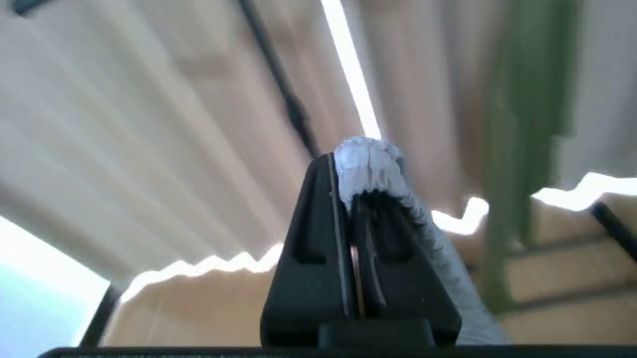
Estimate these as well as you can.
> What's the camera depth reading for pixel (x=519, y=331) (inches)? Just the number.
35.9
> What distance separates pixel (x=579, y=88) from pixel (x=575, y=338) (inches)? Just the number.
25.8
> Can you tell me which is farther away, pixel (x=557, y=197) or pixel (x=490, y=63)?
pixel (x=557, y=197)
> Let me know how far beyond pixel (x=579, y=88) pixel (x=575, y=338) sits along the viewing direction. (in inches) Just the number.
5.4
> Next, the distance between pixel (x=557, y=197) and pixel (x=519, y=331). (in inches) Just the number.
16.5
